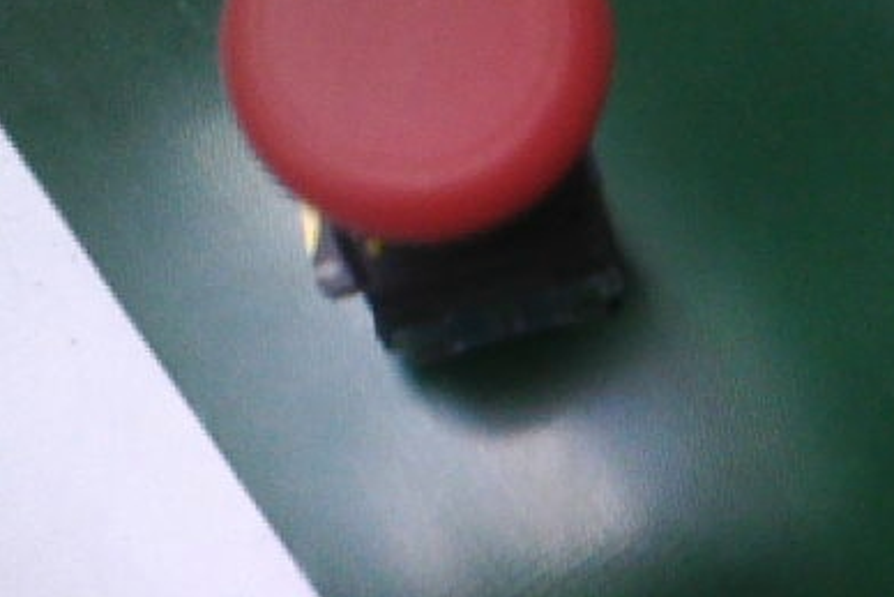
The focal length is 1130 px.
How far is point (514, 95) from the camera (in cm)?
10.3
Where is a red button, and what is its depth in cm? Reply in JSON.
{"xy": [415, 47], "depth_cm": 10.3}
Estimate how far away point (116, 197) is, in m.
0.183
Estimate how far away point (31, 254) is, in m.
0.257
